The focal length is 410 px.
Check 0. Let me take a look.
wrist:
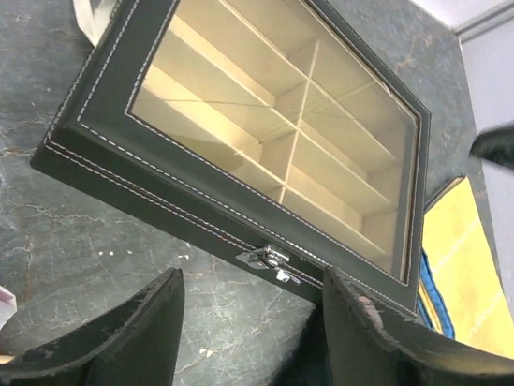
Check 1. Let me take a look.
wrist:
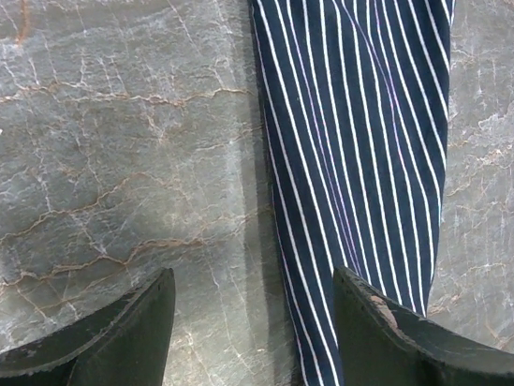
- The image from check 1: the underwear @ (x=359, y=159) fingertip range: 0.080 meters
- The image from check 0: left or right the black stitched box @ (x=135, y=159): left
